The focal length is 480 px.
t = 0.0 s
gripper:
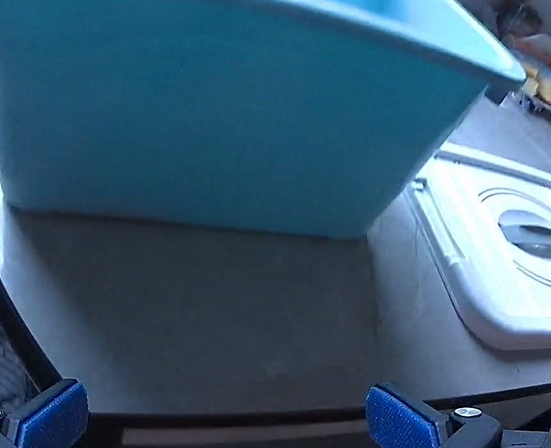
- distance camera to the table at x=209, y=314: 247 millimeters
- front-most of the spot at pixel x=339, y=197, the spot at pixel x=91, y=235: the spot at pixel x=91, y=235
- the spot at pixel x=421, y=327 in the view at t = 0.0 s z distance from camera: 298 millimeters
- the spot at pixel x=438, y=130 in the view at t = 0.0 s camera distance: 266 millimeters
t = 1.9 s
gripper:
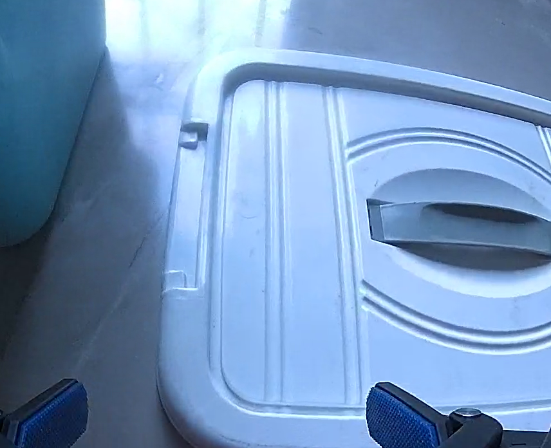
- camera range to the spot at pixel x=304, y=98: 258 millimeters
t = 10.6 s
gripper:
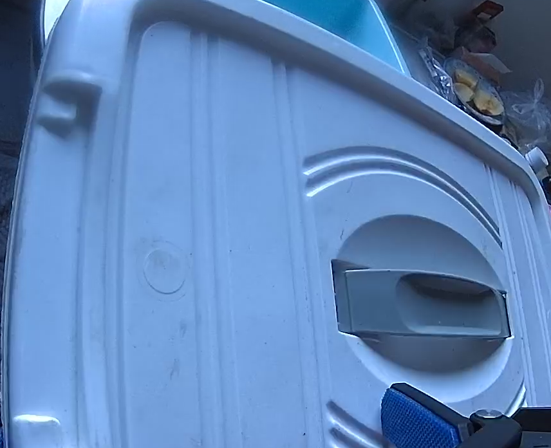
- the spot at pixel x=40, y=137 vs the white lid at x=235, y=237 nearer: the spot at pixel x=40, y=137
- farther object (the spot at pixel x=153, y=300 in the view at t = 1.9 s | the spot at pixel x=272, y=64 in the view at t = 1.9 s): the spot at pixel x=272, y=64 in the view at t = 1.9 s
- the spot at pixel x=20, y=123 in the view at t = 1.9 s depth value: 156 millimeters
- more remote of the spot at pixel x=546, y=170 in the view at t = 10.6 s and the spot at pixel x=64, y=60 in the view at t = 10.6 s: the spot at pixel x=546, y=170 in the view at t = 10.6 s
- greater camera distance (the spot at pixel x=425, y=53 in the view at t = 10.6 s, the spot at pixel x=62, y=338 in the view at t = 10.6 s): the spot at pixel x=425, y=53 in the view at t = 10.6 s
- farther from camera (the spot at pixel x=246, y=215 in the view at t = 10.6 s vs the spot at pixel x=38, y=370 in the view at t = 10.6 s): the spot at pixel x=246, y=215 in the view at t = 10.6 s
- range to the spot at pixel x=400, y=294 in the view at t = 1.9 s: 209 millimeters
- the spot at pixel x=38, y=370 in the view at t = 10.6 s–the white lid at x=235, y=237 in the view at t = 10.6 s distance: 68 millimeters
